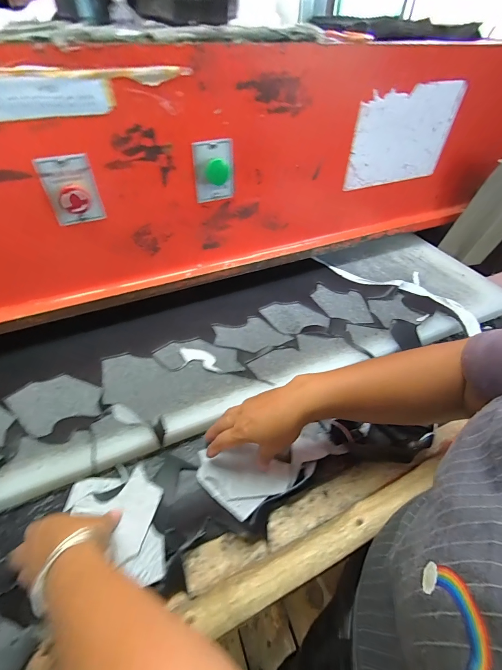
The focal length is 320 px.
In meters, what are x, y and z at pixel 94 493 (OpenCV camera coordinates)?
(-0.207, 0.209, 0.423)

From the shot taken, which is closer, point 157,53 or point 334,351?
point 157,53

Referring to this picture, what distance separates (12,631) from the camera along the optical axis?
1.053 ft

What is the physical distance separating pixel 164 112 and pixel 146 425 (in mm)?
435

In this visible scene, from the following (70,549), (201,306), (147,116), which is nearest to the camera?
(70,549)

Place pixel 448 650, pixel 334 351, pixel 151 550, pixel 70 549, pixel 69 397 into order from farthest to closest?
pixel 334 351 → pixel 69 397 → pixel 151 550 → pixel 70 549 → pixel 448 650

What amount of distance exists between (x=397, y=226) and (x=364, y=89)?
0.317m

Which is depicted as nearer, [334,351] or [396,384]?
[396,384]

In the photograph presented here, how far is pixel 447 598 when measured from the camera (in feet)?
0.548

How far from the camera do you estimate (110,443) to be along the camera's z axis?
445mm

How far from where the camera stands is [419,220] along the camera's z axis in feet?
2.533

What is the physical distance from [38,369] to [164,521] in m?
0.359

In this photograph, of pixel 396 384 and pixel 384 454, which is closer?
pixel 396 384

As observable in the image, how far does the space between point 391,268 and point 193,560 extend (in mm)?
700

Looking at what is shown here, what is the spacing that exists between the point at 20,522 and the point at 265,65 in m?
0.696

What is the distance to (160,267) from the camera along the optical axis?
0.583 meters

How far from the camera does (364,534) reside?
14.01 inches

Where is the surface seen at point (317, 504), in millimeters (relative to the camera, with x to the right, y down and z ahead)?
(86, 219, 412)

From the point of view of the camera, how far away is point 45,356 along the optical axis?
571mm

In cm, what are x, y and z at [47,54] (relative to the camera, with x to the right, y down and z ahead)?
(-22.4, -30.8, 35.1)

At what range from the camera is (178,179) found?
1.647 feet

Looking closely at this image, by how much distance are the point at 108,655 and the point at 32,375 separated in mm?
487

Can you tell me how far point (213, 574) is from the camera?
35.9 centimetres
